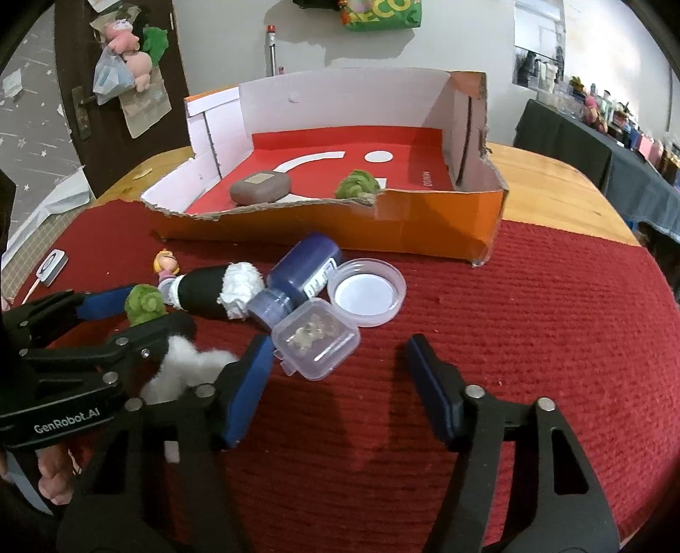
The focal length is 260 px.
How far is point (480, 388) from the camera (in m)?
0.072
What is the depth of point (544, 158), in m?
0.312
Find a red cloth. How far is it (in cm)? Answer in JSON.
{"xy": [341, 463], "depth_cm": 8.6}
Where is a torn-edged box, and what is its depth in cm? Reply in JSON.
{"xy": [412, 127], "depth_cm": 27.4}
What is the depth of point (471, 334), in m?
0.121
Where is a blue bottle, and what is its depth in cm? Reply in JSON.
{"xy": [298, 277], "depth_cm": 13.0}
